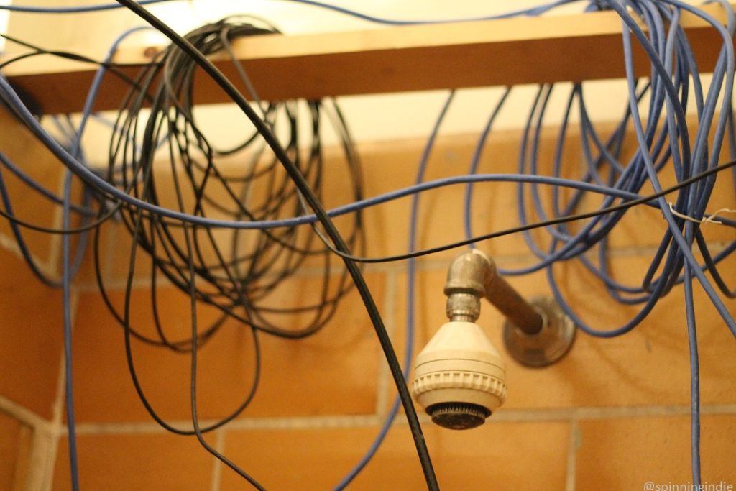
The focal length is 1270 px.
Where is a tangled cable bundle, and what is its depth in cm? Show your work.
Location: (226, 192)
Opposite edges: (157, 57), (301, 336)
Apparent size = √((301 - 157)² + (336 - 57)²) = 314 px
Actual size ≈ 29.3 cm
Distance from the camera = focal length × actual size / apparent size = 1270 × 29.3 / 314 = 118.5 cm
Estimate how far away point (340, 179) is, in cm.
122.5
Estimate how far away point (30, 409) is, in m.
1.15
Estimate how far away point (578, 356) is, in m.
1.11
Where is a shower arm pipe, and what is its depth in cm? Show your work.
Location: (489, 287)
Opposite edges: (448, 270), (542, 327)
Apparent size = √((542 - 448)² + (327 - 270)²) = 110 px
Actual size ≈ 8.3 cm
Distance from the camera = focal length × actual size / apparent size = 1270 × 8.3 / 110 = 95.8 cm
